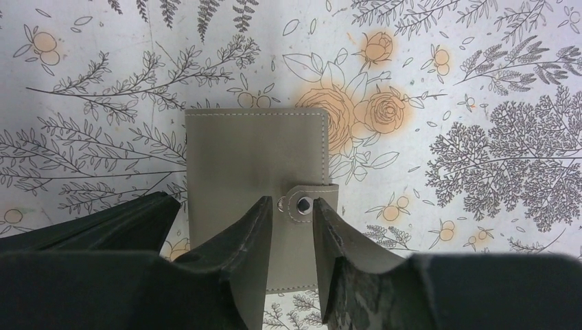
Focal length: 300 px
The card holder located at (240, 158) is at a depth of 159 mm.
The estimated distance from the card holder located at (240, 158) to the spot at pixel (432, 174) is 130 mm.
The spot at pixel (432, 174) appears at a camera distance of 201 mm.
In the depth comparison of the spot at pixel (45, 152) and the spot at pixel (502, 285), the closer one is the spot at pixel (502, 285).
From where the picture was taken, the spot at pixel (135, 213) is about 141 mm away.
